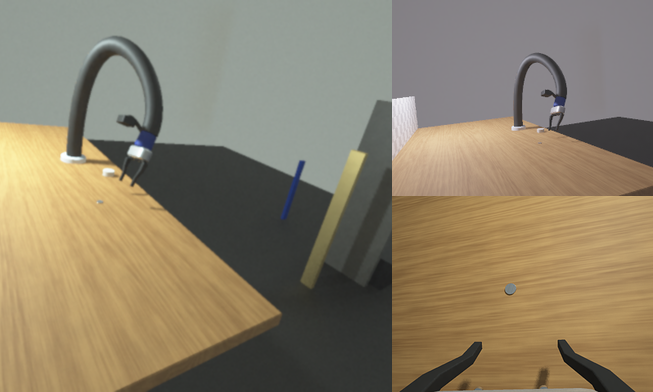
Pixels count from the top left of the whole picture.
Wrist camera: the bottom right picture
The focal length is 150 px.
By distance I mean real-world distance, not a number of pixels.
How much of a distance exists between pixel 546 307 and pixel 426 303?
0.676 feet

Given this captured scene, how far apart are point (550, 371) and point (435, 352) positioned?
17.3 centimetres

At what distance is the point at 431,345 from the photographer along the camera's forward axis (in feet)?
0.776

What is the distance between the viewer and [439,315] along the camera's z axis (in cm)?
24.9

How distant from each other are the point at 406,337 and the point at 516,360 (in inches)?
7.50

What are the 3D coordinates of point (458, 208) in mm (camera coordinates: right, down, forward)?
(-136, -181, 314)

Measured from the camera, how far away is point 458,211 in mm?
311

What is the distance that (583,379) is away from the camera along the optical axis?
17.8 centimetres

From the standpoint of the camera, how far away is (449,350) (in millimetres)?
227

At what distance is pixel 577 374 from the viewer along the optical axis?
18.0cm

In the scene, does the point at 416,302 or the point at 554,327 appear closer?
the point at 554,327

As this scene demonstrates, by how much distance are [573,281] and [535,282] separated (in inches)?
2.21

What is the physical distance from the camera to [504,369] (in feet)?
0.662

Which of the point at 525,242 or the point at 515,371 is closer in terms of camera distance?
the point at 515,371

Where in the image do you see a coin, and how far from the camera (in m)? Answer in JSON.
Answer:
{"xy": [510, 288], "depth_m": 0.231}

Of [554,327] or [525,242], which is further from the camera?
[525,242]

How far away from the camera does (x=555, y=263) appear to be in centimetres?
22.8

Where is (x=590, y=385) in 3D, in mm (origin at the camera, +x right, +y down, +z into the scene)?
(81, 107, 174)
